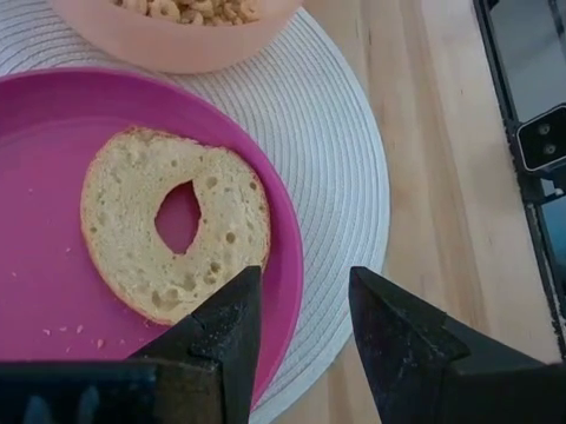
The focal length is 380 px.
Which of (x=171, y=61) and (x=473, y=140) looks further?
(x=473, y=140)

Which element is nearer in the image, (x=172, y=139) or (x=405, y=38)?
(x=172, y=139)

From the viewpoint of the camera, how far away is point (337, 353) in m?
0.216

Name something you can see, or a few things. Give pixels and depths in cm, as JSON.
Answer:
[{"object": "bagel", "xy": [177, 224], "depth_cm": 19.7}]

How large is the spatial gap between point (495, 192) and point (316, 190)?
0.538 feet

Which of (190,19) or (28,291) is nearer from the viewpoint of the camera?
(28,291)

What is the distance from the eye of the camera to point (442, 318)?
0.242 ft

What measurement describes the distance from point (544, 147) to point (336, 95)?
0.174 meters

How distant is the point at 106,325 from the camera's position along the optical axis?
0.175m

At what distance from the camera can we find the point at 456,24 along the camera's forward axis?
0.378 metres

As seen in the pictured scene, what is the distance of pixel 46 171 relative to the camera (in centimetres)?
18.9

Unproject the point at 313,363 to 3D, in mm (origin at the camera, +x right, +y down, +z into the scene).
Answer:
(16, 83, 208)

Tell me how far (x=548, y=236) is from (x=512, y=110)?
12.3 cm

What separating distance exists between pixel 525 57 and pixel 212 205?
2258mm

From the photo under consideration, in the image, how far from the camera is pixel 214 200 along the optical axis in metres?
0.201

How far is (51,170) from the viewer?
0.623 ft

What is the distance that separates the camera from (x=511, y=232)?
0.994 feet

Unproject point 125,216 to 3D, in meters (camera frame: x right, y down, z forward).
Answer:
(-0.075, 0.002, 0.180)
